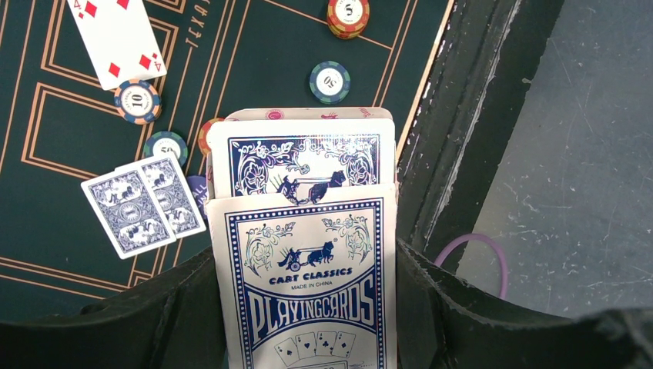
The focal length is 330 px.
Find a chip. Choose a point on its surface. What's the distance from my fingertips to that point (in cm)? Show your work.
Where the fingertips would meet: pixel (313, 241), depth ≈ 14.8 cm
Chip: pixel (137, 99), depth ≈ 30.6 cm
Forward = object depth − fingertip depth = 30.6 − 14.8 = 15.8 cm
Right of the fingertips ≈ -17.4 cm
Down from the fingertips ≈ -10.6 cm
Total distance = √(forward² + right² + down²) = √(15.8² + (-17.4)² + (-10.6)²) = 25.8 cm
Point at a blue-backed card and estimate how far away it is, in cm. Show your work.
Position in the image: (118, 194)
Edge pixels: (109, 173), (147, 250)
Size in the image = √((147 − 109)² + (250 − 173)²) = 86 px
Real size ≈ 8.7 cm
Distance from the camera = focal length × real size / size in the image = 330 × 8.7 / 86 = 33.4 cm
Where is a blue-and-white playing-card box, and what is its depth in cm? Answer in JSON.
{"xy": [305, 257], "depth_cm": 11.5}
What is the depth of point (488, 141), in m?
0.368
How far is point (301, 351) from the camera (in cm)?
11.9
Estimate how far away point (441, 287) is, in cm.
8.6
